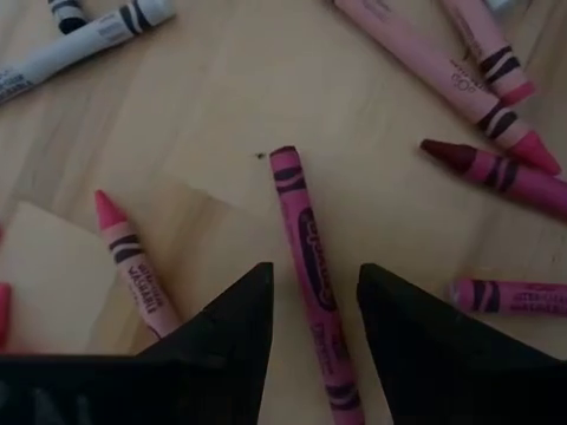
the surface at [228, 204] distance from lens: 11.5 cm.
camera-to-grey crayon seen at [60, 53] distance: 11.8 cm.
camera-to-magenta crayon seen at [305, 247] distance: 10.5 cm.
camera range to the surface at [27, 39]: 12.7 cm.
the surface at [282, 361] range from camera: 10.9 cm.
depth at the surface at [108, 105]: 12.2 cm.
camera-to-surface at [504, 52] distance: 10.3 cm.
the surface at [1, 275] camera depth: 12.1 cm.
